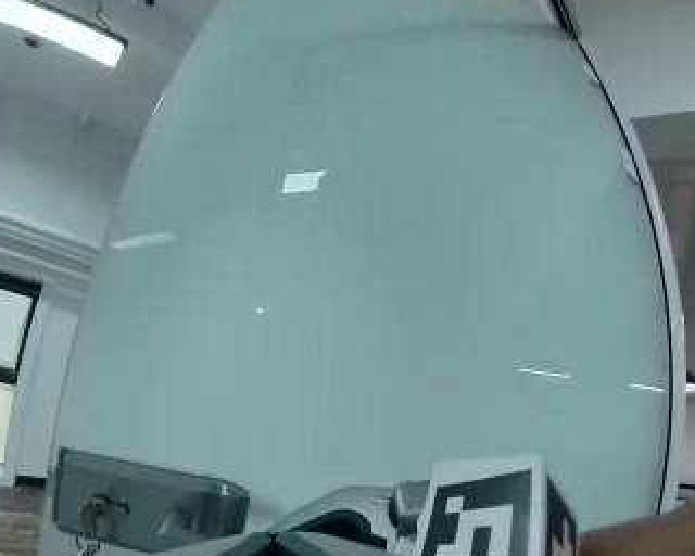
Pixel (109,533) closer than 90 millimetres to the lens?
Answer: no
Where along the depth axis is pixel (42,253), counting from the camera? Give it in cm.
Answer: 189.5 centimetres
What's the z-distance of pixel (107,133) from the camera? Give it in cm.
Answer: 243.0 centimetres
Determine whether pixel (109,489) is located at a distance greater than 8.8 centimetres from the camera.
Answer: yes
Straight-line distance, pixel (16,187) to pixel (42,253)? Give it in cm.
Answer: 57.9 centimetres
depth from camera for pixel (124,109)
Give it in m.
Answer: 2.268 metres
